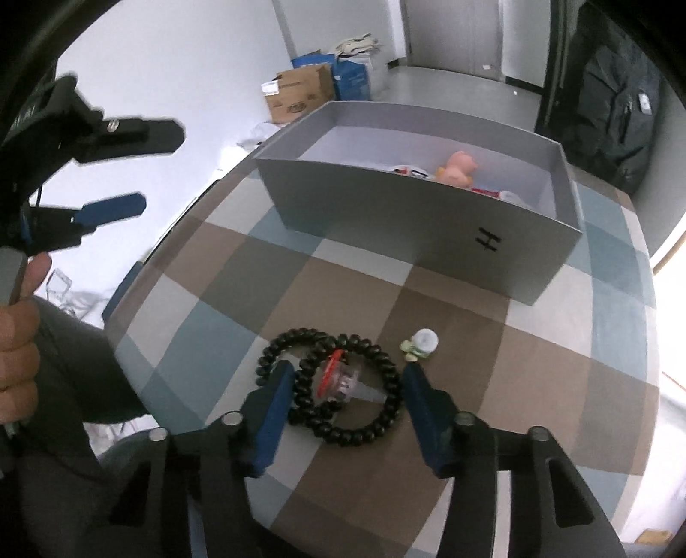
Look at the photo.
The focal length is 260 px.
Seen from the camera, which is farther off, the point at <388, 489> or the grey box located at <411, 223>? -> the grey box located at <411, 223>
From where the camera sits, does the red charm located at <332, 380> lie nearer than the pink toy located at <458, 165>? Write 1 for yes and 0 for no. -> 1
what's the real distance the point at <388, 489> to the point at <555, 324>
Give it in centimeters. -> roughly 12.9 cm
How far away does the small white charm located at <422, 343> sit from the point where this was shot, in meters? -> roughly 0.122 m
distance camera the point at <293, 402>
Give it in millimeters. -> roughly 120 mm
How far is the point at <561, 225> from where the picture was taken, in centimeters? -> roughly 8.1 cm
